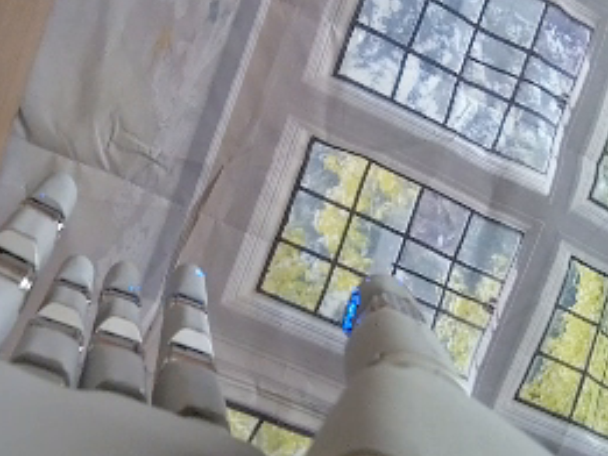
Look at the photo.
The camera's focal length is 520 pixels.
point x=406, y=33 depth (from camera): 612 mm.
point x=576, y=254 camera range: 691 mm.
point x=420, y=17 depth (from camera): 619 mm.
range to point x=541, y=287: 671 mm.
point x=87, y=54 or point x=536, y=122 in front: Point x=87, y=54.
